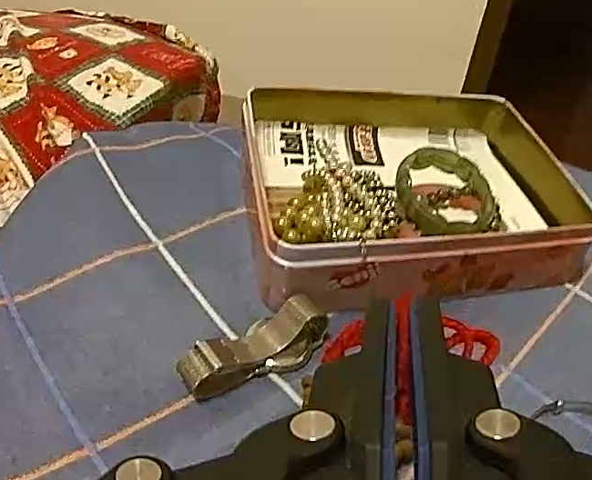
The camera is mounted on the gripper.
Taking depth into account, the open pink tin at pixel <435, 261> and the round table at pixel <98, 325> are 171 mm apart.
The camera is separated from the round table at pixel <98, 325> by 258 mm.
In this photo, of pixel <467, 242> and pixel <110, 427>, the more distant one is pixel <467, 242>.
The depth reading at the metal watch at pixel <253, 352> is 253 mm.
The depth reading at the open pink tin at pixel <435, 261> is 280 mm.
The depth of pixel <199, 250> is 309 mm.
